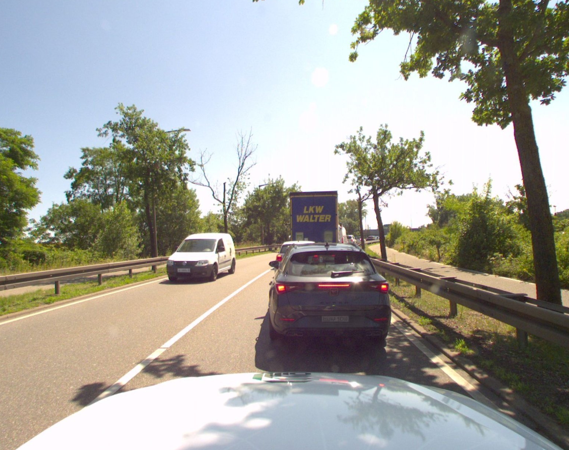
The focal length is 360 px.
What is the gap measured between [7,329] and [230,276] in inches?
355

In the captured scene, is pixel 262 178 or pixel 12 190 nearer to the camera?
pixel 12 190

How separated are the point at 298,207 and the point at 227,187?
10388 mm

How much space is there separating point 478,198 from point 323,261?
11.4 m

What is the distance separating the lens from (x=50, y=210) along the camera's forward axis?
30.3m

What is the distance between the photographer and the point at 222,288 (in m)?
11.3

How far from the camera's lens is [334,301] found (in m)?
4.48

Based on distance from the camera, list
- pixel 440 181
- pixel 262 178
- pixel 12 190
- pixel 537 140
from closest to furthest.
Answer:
pixel 537 140, pixel 440 181, pixel 12 190, pixel 262 178

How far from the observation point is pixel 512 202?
64.0 feet

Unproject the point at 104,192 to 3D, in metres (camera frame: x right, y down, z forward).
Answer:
(-21.21, -3.70, 42.01)

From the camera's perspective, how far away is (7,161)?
2030cm

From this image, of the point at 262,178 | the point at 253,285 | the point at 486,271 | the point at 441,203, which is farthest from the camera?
the point at 262,178

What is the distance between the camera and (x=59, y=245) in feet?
98.1

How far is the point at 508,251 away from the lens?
13441 mm

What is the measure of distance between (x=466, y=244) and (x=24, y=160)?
2714 centimetres

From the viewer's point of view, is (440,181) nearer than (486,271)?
No

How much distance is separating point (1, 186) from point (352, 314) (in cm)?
2370

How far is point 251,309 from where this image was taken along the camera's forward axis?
25.2 feet

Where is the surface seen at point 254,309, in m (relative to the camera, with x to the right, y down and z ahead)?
(-0.66, 1.85, 7.85)

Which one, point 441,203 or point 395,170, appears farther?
point 441,203

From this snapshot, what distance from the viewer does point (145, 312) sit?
7.42 m

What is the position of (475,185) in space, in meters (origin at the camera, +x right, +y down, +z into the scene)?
(7.46, -1.52, 14.24)

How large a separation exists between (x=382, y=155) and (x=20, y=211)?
2147 centimetres
